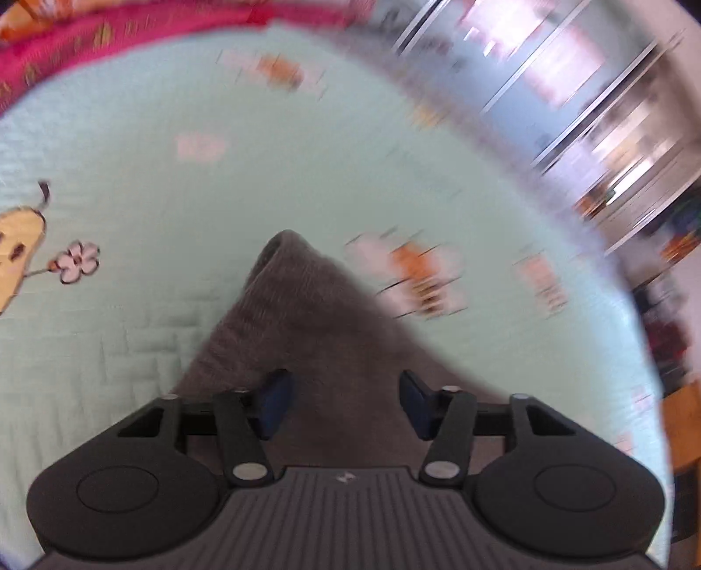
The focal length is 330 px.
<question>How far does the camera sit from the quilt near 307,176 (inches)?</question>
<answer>Approx. 12.0 in.</answer>
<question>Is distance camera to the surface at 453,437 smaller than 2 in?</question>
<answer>No.</answer>
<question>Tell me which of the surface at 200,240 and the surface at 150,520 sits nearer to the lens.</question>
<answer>The surface at 150,520.</answer>
